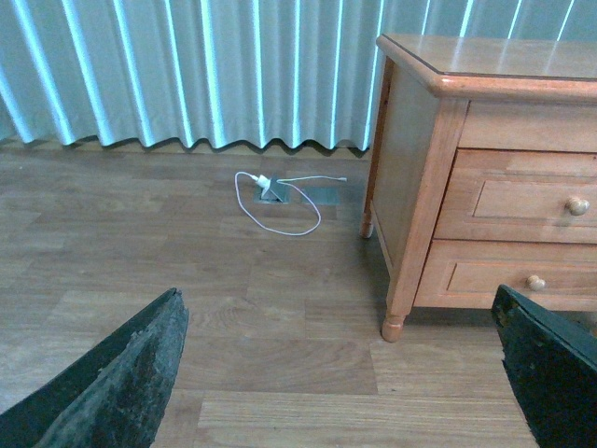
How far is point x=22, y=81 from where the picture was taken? 1319mm
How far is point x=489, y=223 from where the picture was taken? 555mm
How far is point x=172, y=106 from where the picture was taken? 1400mm
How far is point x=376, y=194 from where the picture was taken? 916mm
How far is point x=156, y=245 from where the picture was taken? 989mm
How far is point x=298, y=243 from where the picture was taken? 1023mm
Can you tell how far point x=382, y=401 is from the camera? 640mm
